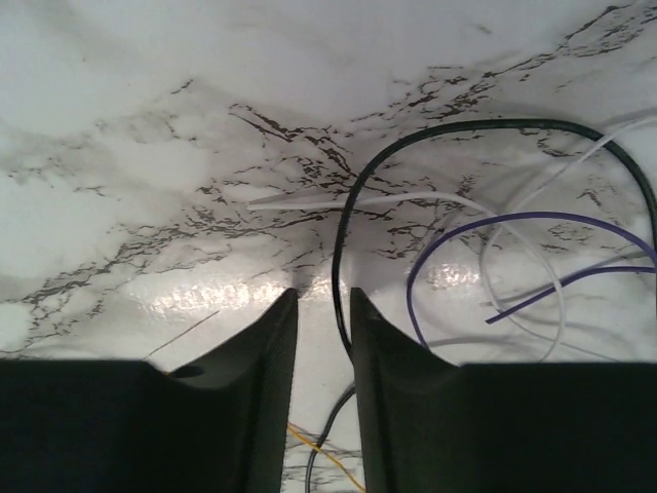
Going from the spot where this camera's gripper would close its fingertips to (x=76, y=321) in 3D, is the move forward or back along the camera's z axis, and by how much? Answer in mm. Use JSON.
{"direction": "forward", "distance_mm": 21}

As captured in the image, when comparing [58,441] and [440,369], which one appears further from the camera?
[440,369]

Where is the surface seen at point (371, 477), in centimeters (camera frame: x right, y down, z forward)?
(0.9, 5.1, 8.9)

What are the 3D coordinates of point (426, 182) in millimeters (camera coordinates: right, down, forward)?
(31, -21, 129)

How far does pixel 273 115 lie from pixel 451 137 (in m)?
0.054

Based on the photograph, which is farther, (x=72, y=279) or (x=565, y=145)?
(x=72, y=279)

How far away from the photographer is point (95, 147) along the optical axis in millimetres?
131

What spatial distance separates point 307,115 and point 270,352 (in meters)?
0.072

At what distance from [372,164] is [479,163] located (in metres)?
0.033

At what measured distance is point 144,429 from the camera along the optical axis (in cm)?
3.6

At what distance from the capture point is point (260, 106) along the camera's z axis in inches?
4.78

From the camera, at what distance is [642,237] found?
133mm

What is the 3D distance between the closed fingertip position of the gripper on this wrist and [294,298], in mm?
16

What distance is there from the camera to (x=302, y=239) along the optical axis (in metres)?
0.143

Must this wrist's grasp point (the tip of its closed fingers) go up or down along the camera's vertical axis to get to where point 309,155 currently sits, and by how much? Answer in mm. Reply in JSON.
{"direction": "up", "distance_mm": 47}

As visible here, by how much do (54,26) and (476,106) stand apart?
124mm

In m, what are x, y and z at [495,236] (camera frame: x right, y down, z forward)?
(0.056, -0.004, 0.136)

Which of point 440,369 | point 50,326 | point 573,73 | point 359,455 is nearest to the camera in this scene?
point 440,369

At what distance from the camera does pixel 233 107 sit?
0.401 feet

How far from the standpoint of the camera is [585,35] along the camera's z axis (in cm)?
10.6

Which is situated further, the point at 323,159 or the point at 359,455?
the point at 359,455

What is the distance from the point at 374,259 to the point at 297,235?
0.029 m

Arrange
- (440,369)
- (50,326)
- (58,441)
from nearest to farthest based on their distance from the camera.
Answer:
(58,441), (440,369), (50,326)

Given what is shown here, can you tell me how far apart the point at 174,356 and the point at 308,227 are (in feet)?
0.293

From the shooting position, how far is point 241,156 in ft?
0.425

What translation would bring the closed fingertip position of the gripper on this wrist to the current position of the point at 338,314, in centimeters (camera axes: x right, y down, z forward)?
(0.9, 0.8, 0.9)

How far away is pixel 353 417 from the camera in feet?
0.611
